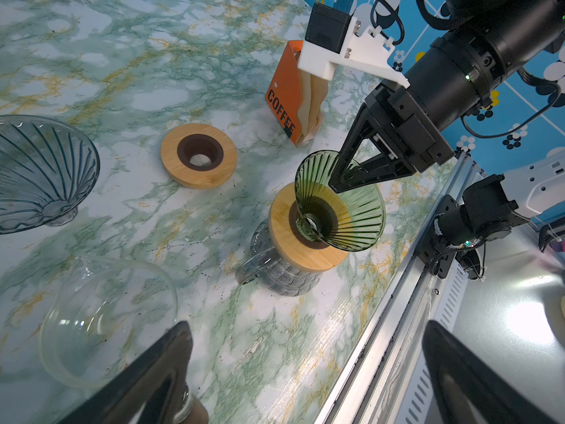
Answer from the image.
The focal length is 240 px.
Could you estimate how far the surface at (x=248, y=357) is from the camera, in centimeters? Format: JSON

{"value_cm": 29}

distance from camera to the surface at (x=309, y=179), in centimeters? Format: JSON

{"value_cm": 24}

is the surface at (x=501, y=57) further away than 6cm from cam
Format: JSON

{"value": true}

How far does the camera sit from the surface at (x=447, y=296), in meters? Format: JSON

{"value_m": 0.41}

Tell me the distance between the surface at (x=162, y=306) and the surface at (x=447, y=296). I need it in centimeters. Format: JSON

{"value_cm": 45}

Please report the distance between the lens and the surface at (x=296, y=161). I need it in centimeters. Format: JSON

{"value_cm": 43}

